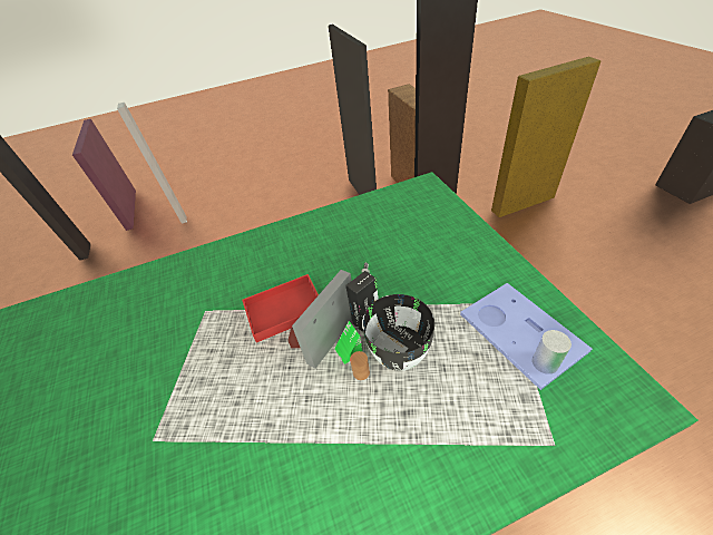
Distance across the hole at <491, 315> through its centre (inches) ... 2.1
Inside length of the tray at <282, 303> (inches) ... 5.8
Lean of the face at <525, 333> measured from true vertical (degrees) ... 90
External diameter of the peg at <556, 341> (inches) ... 1.7
